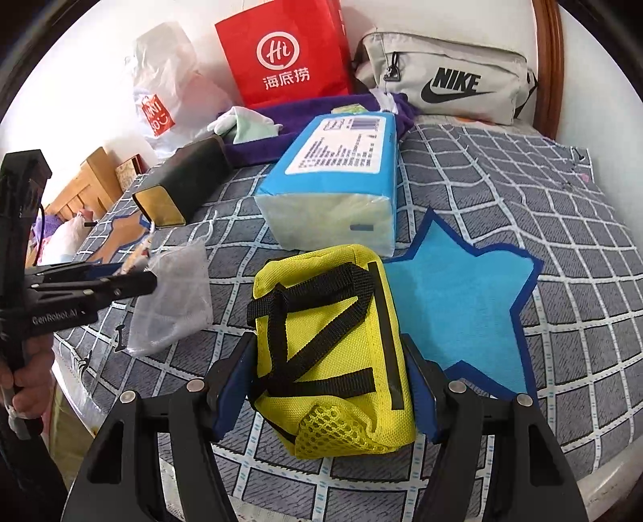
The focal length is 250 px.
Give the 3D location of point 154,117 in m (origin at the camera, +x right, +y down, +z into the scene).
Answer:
(-0.365, -0.331, 0.352)

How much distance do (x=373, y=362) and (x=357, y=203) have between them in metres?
0.09

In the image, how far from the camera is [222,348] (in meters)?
0.15

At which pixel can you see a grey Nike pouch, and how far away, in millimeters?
[446, 76], 286 millimeters

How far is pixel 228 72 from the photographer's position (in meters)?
0.41

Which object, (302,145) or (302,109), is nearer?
(302,145)

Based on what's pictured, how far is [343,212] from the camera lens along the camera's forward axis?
0.15 meters

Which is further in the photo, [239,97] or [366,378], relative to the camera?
[239,97]

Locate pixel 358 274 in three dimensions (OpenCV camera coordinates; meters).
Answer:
(0.015, 0.000, 0.116)

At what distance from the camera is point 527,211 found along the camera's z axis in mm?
166

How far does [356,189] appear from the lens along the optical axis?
135 mm

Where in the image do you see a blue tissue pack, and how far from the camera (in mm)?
[338,181], 141 mm

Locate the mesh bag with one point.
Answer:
(173, 301)

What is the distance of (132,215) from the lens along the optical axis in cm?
31.4

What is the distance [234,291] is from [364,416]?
13.0 centimetres

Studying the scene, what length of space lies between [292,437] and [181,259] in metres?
0.20

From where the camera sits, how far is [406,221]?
0.19m

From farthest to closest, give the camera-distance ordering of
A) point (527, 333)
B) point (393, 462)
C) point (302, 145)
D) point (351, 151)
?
1. point (302, 145)
2. point (351, 151)
3. point (527, 333)
4. point (393, 462)

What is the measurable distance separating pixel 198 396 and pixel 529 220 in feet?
0.83

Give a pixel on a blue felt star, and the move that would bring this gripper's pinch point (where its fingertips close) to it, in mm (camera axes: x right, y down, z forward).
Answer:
(462, 305), offset (80, -17, 2)

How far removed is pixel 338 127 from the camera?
7.64 inches
